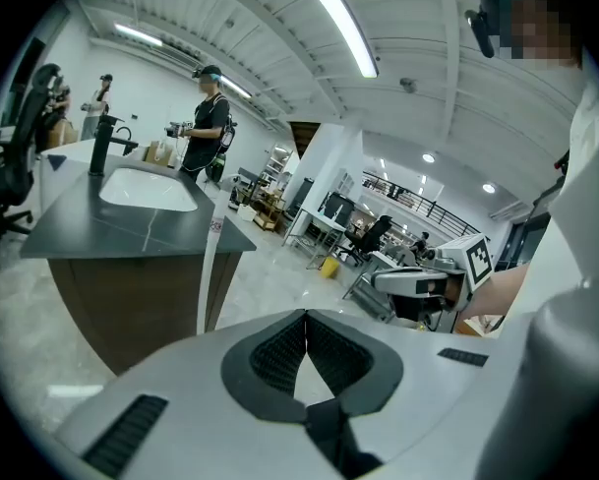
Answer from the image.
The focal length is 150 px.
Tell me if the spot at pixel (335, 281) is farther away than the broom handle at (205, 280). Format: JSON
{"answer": true}
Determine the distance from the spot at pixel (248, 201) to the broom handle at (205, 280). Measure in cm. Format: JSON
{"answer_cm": 301}
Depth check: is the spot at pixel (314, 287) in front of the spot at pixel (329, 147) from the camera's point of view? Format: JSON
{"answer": true}
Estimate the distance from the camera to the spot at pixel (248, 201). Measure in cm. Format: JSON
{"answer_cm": 301}
